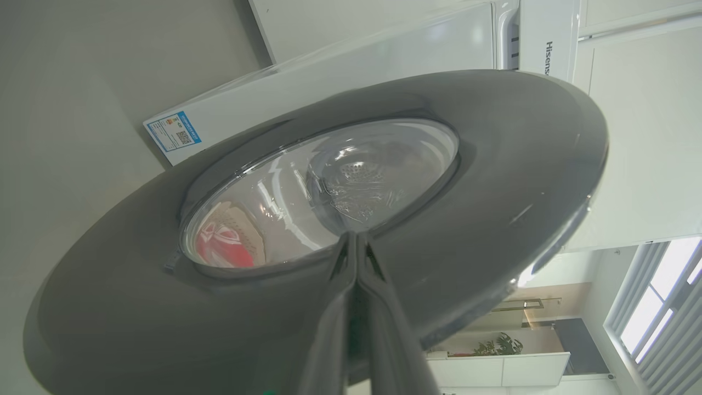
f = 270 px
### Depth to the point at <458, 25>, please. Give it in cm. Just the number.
35.5

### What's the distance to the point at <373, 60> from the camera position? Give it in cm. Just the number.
40.3

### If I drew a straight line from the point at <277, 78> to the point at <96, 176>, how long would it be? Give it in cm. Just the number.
38.0

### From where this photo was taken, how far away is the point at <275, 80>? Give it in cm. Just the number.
42.8

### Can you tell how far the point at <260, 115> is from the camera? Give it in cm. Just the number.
46.2

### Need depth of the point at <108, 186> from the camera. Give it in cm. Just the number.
48.5

